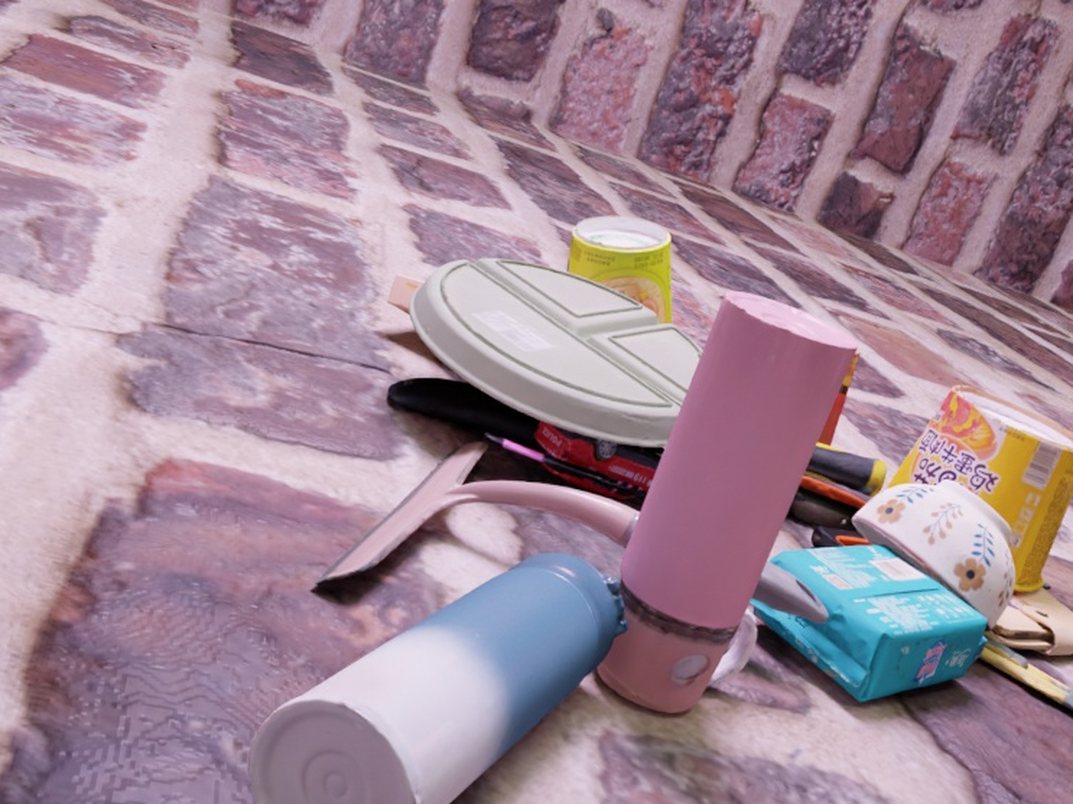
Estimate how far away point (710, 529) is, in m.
0.599
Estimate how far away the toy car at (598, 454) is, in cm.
88.7
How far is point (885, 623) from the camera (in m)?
0.752
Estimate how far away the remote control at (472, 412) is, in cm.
92.1
